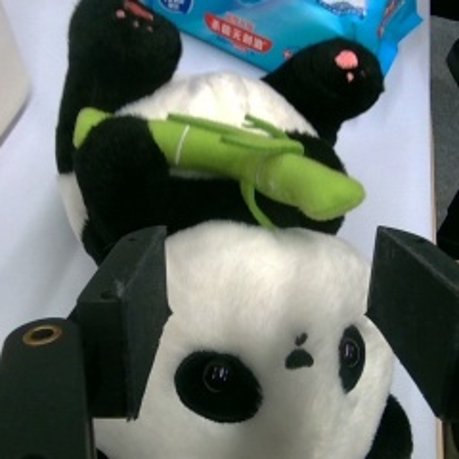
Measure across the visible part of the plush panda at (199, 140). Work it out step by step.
Real size ≈ 12.7 cm
Endpoints: (58, 123), (337, 158)
Size in the image = √((337 − 58)² + (158 − 123)²) = 281 px
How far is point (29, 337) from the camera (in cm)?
6.6
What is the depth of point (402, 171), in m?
0.314
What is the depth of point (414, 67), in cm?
37.3
